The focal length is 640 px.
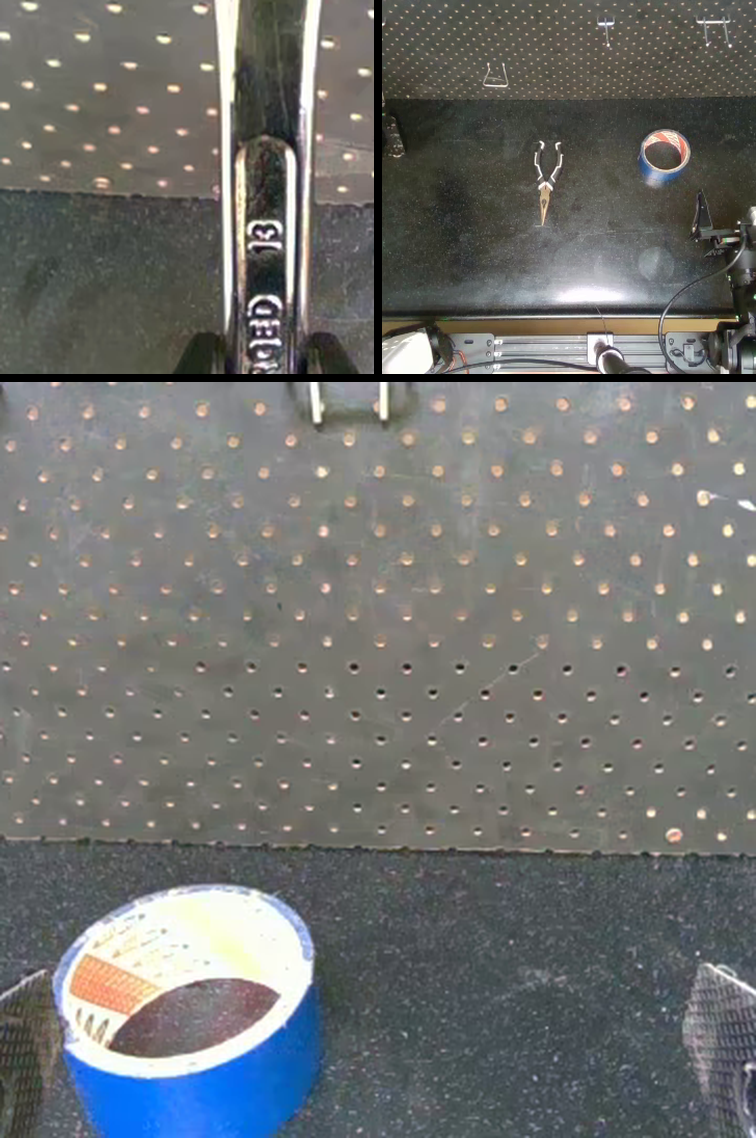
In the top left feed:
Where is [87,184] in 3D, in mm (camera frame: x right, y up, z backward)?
(-43, 2, -288)

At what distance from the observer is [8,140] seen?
26.3cm

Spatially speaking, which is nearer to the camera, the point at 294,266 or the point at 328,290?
the point at 294,266

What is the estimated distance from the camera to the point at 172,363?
262 mm

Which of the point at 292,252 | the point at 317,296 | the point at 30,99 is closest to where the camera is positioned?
the point at 292,252

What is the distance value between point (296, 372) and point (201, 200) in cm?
20.3

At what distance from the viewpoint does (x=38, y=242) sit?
289mm

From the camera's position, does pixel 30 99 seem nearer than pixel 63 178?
Yes

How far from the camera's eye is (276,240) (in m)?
0.082

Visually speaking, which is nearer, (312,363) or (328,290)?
(312,363)

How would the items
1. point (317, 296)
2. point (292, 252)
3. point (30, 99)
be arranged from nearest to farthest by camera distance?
point (292, 252), point (30, 99), point (317, 296)

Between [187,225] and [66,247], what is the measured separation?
2.12 inches

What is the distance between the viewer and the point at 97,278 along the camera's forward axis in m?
0.279

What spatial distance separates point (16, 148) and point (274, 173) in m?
0.205

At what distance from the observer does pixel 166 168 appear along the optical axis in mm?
269

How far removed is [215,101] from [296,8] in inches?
6.08

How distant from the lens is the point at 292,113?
0.250 ft

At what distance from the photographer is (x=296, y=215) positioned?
81 millimetres

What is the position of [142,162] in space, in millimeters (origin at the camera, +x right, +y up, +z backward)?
(-18, 10, -267)

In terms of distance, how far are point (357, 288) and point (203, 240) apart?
6.8 centimetres

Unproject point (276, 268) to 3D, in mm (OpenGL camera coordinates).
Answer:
(12, -11, -83)

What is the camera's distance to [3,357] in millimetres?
271

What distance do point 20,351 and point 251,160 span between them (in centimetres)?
21.8
